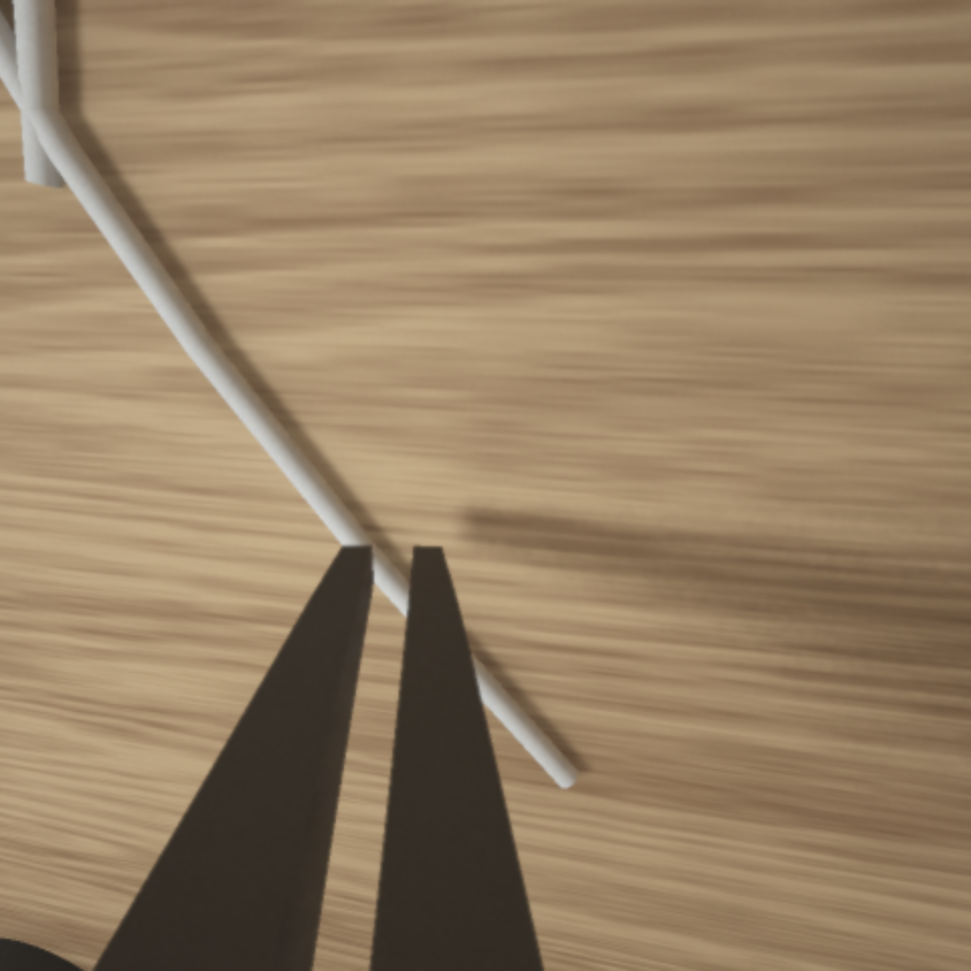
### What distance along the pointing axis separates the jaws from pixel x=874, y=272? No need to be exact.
roughly 1 centimeter

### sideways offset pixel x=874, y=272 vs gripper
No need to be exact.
right by 9 centimeters

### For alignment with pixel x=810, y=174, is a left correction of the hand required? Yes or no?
no

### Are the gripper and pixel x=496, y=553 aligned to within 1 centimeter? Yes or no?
no

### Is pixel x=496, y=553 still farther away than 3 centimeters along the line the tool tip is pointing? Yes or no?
no

